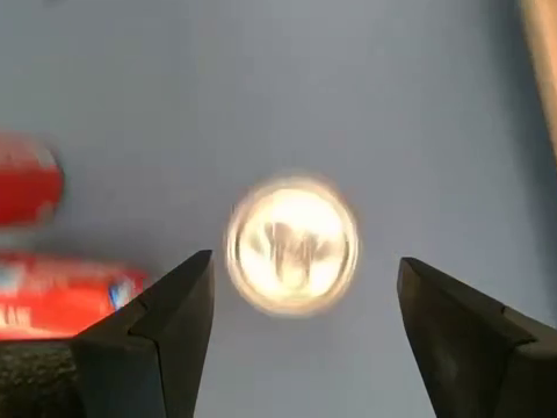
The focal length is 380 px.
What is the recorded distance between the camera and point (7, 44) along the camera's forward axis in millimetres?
287

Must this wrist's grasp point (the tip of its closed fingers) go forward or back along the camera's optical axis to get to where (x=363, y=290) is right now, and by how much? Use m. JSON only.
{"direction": "forward", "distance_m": 0.177}

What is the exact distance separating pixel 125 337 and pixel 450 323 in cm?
6.3

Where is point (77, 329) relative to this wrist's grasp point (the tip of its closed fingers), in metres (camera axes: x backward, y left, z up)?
(-0.106, 0.126, -0.051)

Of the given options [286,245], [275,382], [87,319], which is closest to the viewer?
[286,245]

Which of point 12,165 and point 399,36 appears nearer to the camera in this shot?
point 12,165

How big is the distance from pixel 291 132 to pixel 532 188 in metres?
0.191

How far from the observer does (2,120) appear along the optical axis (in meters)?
0.287

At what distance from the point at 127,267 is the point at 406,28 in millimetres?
283

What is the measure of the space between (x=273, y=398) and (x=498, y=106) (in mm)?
284

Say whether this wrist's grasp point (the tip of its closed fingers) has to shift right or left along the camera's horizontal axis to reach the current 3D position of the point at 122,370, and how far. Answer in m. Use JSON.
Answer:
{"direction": "left", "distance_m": 0.031}

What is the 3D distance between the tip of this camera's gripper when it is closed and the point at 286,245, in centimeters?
5.2

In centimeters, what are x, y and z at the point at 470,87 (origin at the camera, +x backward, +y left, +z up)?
(-29.1, -14.9, 9.4)

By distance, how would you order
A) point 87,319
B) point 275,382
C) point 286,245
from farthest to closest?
point 275,382, point 87,319, point 286,245

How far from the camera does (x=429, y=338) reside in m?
0.086

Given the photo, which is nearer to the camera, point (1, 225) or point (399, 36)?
point (1, 225)

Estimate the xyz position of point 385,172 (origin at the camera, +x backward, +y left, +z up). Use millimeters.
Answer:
(-291, -83, 28)

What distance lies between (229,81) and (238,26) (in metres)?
0.044

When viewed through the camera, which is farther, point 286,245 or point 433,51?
point 433,51

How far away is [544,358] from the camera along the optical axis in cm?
5.6

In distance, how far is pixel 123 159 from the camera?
291 mm

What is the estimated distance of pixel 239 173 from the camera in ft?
0.959

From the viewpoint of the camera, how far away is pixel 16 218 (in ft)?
0.751

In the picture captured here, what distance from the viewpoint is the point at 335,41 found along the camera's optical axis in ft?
0.956

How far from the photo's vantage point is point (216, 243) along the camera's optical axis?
0.948ft

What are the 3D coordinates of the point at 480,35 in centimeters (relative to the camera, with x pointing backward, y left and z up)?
(-29.0, -15.6, 13.4)

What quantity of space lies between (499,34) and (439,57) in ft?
0.166
